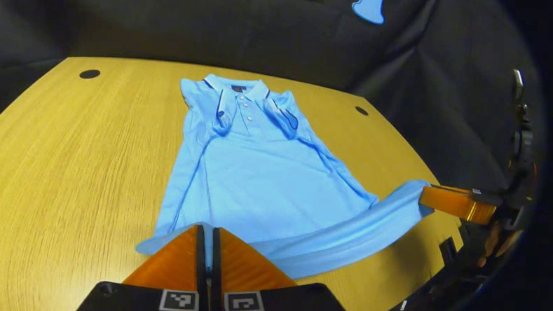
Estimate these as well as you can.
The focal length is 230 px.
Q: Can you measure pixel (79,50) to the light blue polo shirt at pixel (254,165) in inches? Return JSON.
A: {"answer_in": 23.9}
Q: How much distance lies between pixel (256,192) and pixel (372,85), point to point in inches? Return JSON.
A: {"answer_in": 30.6}
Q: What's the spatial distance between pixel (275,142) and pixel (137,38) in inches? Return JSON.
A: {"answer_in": 18.7}
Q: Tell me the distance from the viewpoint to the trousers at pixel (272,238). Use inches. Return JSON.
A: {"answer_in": null}
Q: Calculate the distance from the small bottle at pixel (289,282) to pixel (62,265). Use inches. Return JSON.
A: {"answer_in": null}
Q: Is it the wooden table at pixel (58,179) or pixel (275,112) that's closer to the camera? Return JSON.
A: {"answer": "wooden table at pixel (58,179)"}
